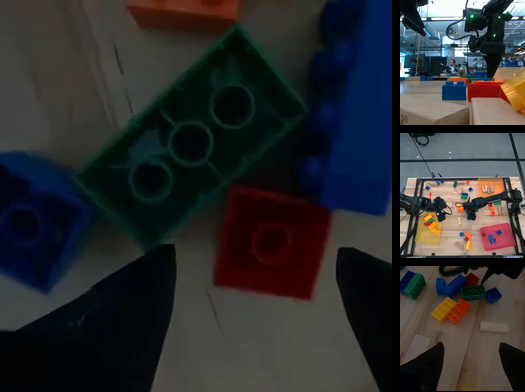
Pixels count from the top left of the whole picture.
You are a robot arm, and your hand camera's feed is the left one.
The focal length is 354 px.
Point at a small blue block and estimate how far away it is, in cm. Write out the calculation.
Position in the image: (17, 222)
Endpoints: (0, 271), (53, 161)
Apparent size = sqrt((53 - 0)**2 + (271 - 161)**2) = 122 px
Real size ~ 3.7 cm
Depth = focal length * real size / apparent size = 354 * 3.7 / 122 = 10.7 cm
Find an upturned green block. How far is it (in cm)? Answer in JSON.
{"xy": [192, 143], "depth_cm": 10.5}
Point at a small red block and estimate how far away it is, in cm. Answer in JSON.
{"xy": [272, 242], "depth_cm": 11.0}
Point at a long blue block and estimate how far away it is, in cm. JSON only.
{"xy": [370, 109], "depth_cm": 9.2}
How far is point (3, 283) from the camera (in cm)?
13.0
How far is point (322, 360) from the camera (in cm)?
14.2
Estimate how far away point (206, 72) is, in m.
0.099
